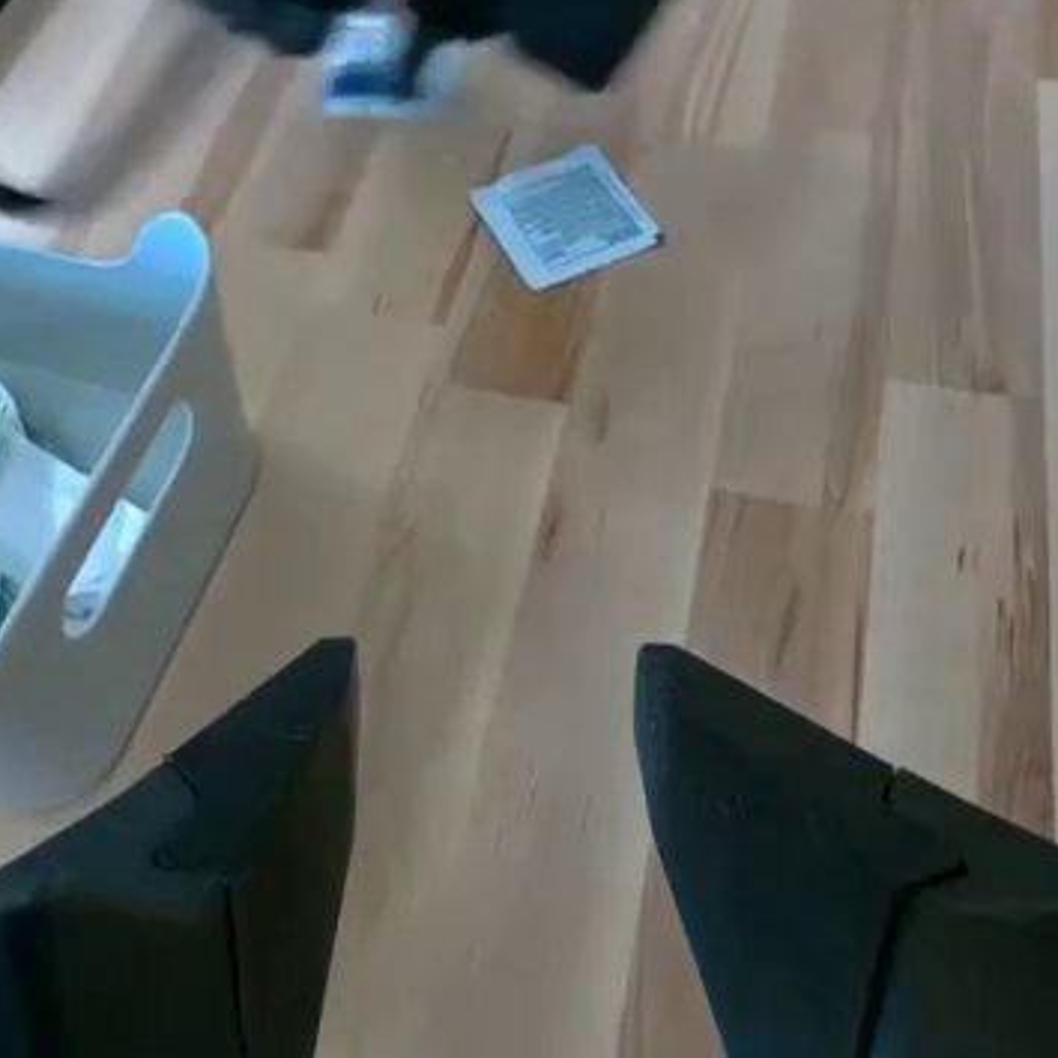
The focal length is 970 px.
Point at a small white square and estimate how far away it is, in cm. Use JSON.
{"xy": [560, 210], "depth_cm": 32.8}
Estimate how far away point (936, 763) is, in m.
0.231
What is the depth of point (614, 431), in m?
0.284
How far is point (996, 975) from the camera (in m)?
0.051
